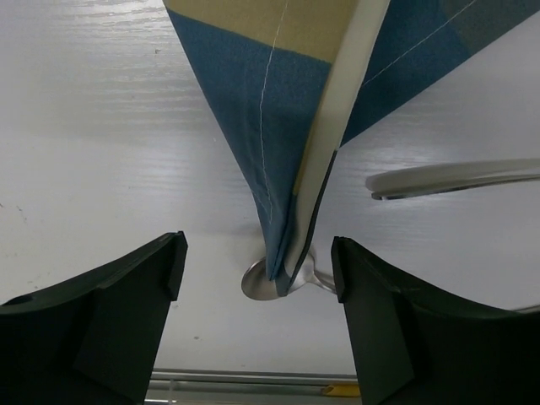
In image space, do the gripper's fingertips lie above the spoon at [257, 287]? yes
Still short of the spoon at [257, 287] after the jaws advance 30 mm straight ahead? no
